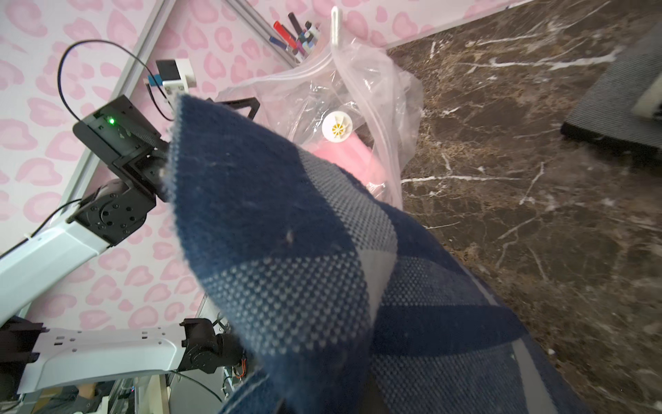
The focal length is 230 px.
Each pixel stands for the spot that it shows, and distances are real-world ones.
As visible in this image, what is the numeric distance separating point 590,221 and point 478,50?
302 mm

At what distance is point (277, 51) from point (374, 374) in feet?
2.904

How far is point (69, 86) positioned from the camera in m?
0.512

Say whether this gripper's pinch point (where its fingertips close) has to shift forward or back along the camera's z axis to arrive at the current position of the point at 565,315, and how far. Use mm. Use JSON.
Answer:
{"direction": "forward", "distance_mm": 139}

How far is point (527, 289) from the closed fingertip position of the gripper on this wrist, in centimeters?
27.9

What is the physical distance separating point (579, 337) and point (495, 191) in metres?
0.163

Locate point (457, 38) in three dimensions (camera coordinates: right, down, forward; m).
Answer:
(0.238, -0.292, 0.428)

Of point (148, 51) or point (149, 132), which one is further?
point (148, 51)

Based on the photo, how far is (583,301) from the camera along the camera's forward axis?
9.02 inches

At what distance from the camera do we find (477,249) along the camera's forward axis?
0.993 feet

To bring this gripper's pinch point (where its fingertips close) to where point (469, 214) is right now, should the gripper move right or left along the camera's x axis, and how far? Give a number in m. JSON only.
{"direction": "right", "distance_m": 0.196}

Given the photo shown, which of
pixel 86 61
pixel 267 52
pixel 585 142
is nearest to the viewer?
pixel 585 142

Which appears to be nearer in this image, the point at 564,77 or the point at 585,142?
the point at 585,142

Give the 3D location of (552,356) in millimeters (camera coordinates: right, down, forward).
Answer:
(225, 138, 231)

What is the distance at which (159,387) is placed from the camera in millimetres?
733

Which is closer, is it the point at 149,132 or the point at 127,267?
the point at 149,132

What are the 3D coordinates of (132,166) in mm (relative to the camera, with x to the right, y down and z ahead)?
(-253, -50, 299)

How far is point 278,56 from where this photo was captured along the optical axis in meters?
0.776

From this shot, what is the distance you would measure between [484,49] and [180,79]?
48.3cm

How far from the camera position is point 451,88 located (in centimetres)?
40.2

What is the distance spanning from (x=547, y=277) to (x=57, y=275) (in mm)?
581

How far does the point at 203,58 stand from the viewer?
0.653 meters

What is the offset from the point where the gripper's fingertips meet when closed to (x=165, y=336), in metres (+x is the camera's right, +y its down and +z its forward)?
(-0.299, 0.169, 0.329)

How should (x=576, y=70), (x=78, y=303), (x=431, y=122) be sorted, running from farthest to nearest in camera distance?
(x=78, y=303) > (x=431, y=122) > (x=576, y=70)

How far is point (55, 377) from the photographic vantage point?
1.058 ft

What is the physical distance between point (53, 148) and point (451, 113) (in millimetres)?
832

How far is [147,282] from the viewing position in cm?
68.0
